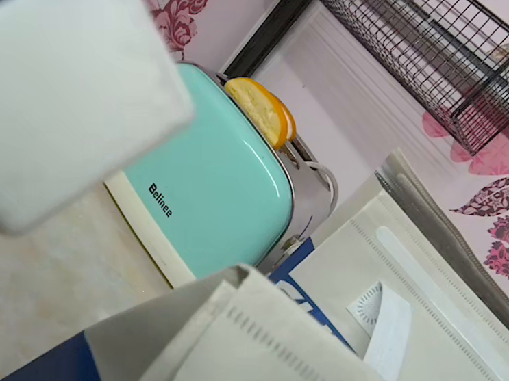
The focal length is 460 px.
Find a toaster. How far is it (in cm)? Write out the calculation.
Pixel: (222, 200)
Opposite edges: (155, 262), (259, 132)
Size in the image = sqrt((259 - 155)^2 + (262 - 132)^2) = 166 px
Actual size: about 18.8 cm
Depth = focal length * actual size / size in the image = 460 * 18.8 / 166 = 52.1 cm
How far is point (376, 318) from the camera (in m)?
0.31
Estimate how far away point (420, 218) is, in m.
0.36
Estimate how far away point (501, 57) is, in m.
0.58
